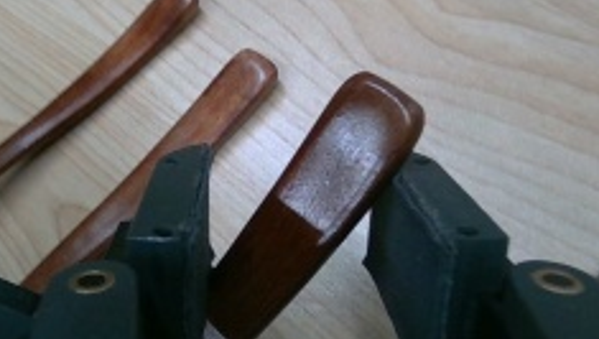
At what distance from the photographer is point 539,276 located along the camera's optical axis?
0.072m

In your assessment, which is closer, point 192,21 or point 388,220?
point 388,220

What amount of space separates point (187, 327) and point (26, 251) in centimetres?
10.5

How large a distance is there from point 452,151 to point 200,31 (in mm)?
89

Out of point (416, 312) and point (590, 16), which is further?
point (590, 16)

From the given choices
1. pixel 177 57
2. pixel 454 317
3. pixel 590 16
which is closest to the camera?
pixel 454 317

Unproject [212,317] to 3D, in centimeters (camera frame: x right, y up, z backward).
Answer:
(-1.4, -2.3, -8.5)

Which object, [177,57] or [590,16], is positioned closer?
[590,16]

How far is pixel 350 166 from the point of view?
0.087m

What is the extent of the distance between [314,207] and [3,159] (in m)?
0.119

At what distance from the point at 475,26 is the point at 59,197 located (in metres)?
0.130

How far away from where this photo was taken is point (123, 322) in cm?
6.0

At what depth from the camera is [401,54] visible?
0.522ft

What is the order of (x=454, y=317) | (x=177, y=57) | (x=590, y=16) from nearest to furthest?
(x=454, y=317)
(x=590, y=16)
(x=177, y=57)

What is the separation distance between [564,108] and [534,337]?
0.095 m

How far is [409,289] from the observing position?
0.085m

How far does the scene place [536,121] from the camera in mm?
143

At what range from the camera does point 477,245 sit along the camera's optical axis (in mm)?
72

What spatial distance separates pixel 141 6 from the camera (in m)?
0.189

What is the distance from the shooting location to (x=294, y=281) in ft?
0.277

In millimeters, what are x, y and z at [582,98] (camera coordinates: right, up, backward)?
(70, 18, -144)

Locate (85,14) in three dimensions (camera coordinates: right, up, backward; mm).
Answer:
(-78, 57, -194)

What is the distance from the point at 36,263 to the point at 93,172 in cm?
3.1
